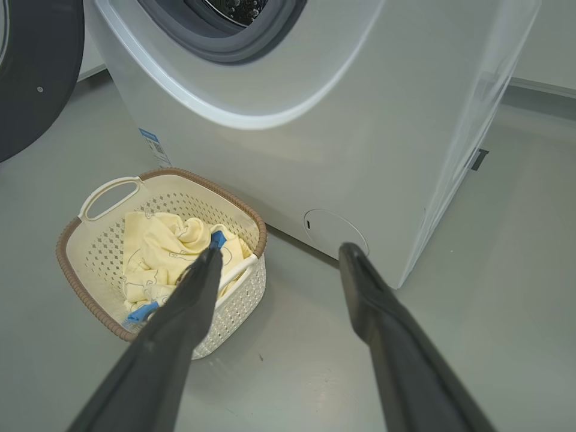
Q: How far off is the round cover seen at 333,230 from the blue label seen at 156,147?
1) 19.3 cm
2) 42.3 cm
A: 2
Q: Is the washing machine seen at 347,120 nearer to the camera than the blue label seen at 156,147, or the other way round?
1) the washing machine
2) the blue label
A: 1
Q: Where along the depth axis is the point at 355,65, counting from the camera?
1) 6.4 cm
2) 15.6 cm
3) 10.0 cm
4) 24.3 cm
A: 4
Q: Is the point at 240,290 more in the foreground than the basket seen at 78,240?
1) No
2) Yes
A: 2
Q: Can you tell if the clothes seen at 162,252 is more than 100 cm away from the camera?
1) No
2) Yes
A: 1
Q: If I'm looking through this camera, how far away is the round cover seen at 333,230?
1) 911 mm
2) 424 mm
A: 2
